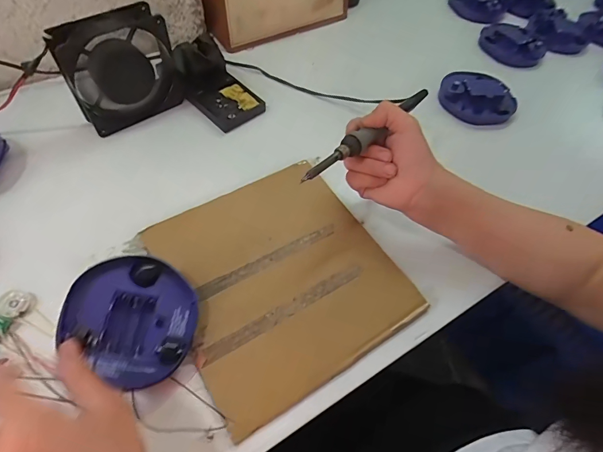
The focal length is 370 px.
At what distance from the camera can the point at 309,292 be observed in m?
0.37

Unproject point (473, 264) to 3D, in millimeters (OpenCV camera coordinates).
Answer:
(189, 42, 407)

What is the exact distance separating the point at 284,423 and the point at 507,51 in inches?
26.68

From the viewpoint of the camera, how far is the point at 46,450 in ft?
0.66

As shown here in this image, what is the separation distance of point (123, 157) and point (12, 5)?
22.2 centimetres

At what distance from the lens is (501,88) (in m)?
0.56

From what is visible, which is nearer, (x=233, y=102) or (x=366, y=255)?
(x=366, y=255)

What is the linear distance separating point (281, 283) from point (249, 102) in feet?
0.88

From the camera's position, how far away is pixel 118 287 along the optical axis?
1.062ft

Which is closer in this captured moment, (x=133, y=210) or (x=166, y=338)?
(x=166, y=338)

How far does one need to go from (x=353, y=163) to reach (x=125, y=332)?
0.858 feet

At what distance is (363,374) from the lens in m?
0.34

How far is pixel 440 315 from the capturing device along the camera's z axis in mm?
372

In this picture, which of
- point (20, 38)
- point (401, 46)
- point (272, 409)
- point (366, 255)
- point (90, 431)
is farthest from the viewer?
point (401, 46)

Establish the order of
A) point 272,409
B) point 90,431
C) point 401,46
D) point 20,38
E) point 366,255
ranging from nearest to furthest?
point 90,431, point 272,409, point 366,255, point 20,38, point 401,46

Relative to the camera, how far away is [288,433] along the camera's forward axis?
30.7 cm

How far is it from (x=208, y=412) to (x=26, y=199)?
30.3 centimetres

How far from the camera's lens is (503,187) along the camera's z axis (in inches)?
23.89

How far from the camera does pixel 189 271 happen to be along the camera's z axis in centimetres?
37.4

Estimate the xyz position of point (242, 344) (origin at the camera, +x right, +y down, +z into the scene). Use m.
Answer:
(-0.054, 0.108, 0.336)

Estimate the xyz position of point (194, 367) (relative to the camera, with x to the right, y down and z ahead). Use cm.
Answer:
(-9.4, 12.4, 32.4)

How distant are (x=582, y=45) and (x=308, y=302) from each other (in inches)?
28.96

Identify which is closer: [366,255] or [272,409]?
[272,409]
